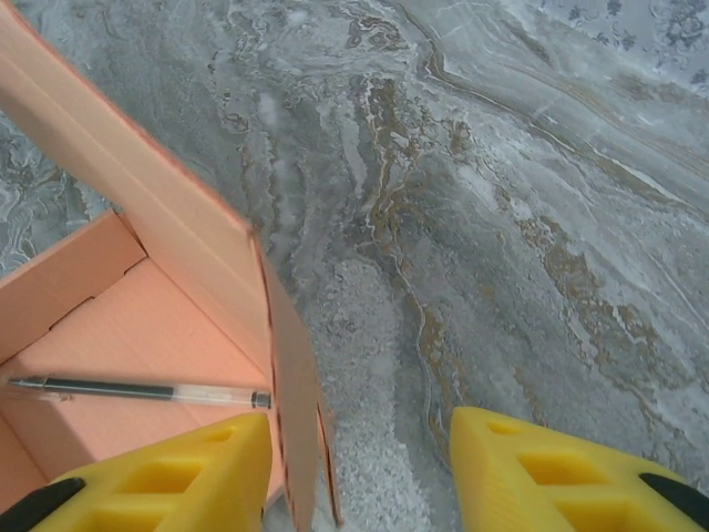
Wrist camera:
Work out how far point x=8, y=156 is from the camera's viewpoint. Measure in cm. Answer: About 28.3 cm.
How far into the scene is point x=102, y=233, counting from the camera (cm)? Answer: About 21.6 cm.
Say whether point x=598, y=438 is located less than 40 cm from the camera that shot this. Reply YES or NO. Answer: YES.
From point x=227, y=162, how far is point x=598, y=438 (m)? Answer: About 0.266 m.
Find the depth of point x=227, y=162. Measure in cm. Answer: About 28.6 cm.
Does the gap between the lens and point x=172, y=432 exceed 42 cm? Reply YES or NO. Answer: NO.
